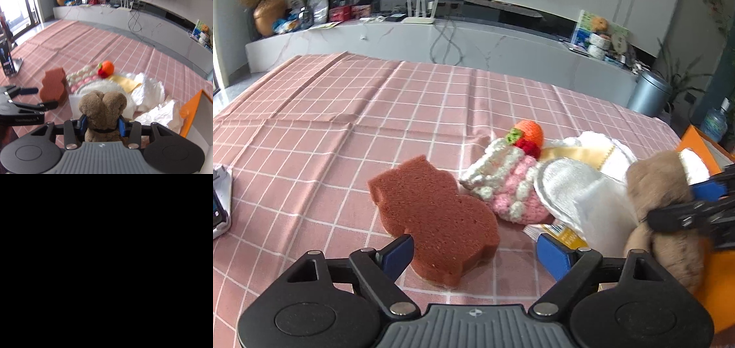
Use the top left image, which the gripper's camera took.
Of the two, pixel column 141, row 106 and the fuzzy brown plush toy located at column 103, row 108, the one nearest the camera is the fuzzy brown plush toy located at column 103, row 108.
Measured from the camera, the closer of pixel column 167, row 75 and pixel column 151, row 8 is pixel column 167, row 75.
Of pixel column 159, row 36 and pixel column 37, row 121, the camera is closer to pixel column 37, row 121.
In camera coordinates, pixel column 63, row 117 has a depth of twenty-five centimetres.
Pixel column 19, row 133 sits twenty-one centimetres from the camera.
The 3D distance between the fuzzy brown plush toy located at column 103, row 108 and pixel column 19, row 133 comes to twenty-nine centimetres.
